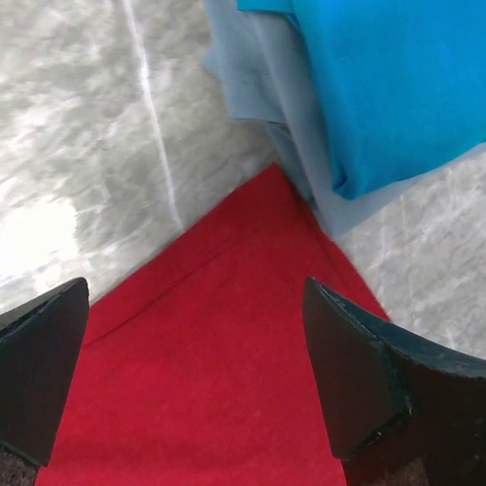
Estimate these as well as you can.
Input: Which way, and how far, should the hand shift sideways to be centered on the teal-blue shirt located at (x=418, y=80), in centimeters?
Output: right: 8.4 cm
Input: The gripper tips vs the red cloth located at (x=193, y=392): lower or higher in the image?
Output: higher
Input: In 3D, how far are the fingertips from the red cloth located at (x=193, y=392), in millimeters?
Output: about 95 mm
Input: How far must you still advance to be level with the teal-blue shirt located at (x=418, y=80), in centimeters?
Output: about 5.9 cm
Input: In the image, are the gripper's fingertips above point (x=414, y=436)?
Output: yes
